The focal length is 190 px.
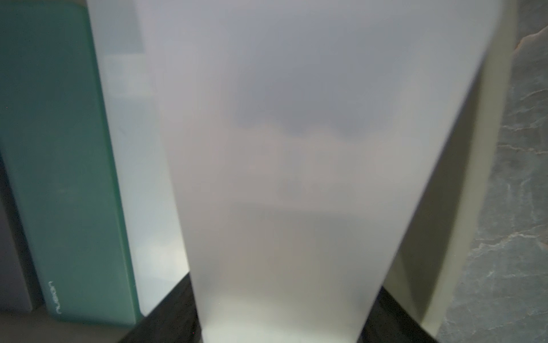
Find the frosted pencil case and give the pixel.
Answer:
(296,149)

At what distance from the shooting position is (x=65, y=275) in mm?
127

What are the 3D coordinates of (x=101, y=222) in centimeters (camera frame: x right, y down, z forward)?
(-10.7, 3.2, 11.9)

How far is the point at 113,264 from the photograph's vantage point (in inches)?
5.07

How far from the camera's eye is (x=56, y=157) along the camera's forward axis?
0.11m

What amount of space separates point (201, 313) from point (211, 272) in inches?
0.70

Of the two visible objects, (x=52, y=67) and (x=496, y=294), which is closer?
(x=52, y=67)

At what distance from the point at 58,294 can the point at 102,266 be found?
0.03m

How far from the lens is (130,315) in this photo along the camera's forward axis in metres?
0.13

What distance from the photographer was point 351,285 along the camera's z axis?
0.06 meters

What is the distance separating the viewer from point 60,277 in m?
0.13

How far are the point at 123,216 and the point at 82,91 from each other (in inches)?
2.74

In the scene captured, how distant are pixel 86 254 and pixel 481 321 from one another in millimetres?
298

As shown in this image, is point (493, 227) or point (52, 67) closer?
point (52, 67)

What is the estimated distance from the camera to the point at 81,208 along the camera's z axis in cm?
11.6

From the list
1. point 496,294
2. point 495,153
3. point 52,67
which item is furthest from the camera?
point 496,294

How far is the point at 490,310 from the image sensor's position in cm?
15.2

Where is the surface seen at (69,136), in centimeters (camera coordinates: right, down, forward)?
(-11.3, -1.6, 10.6)
